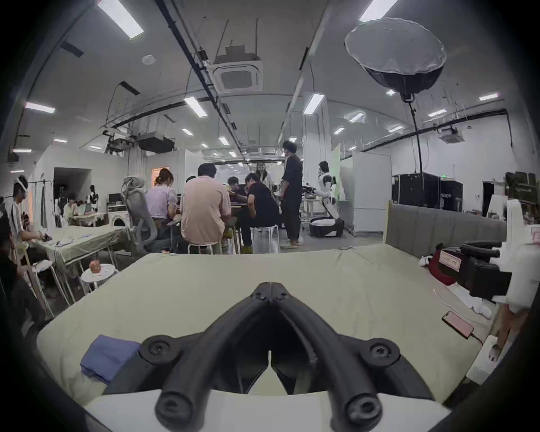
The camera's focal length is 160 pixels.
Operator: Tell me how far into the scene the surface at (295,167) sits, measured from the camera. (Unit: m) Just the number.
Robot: 2.37
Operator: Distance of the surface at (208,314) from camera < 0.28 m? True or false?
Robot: false
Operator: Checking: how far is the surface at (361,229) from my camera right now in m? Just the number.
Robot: 3.08
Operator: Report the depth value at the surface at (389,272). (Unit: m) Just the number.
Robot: 0.70
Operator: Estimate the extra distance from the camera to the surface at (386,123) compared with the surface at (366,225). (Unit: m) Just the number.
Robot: 2.47
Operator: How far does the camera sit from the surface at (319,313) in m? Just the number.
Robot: 0.50
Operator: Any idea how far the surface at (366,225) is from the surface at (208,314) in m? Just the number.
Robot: 3.45
